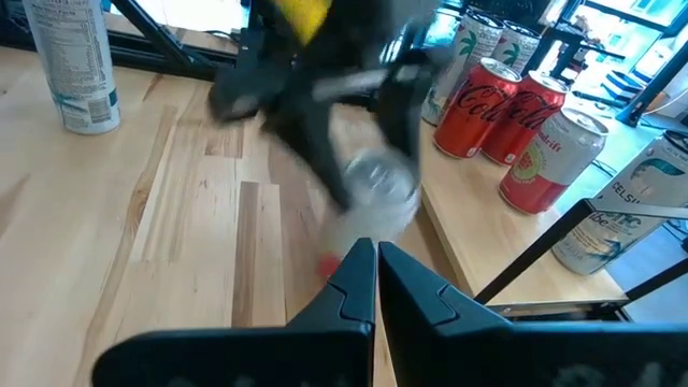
Input: In the displayed image, does the tall can at <66, 20> lie down or up relative to the red can at <478, 105>?
Output: Up.
Input: If the red can at <478, 105> were picked up and set down at the tall can at <66, 20>, which way would it have moved across the image: left or right?
Output: Left.
Input: Is the red can at <478, 105> too wide for fingers limited to a 2.8 cm opening? Yes or no?
Output: Yes.
